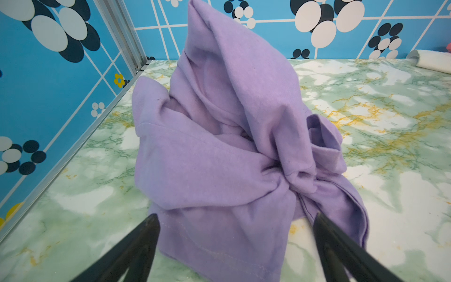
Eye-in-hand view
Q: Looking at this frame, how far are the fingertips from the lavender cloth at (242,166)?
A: 41 mm
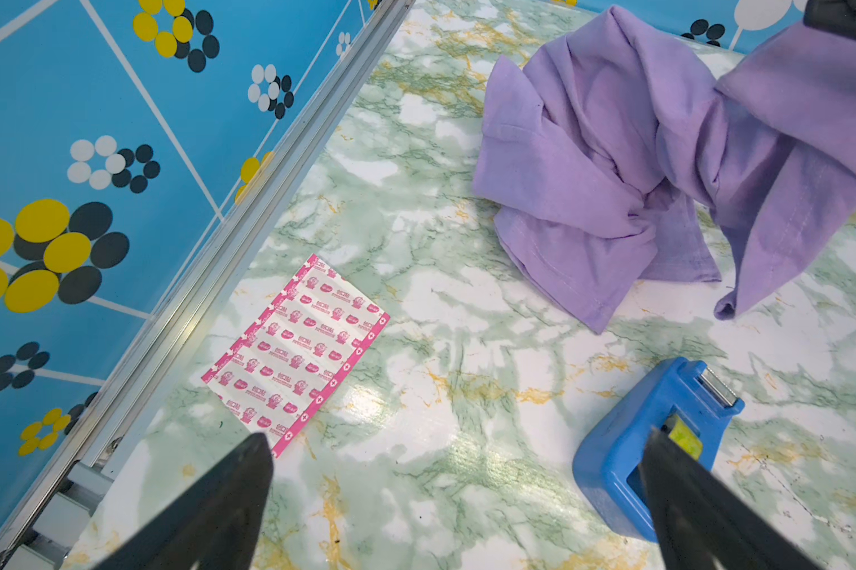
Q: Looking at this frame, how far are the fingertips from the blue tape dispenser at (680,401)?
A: 243 mm
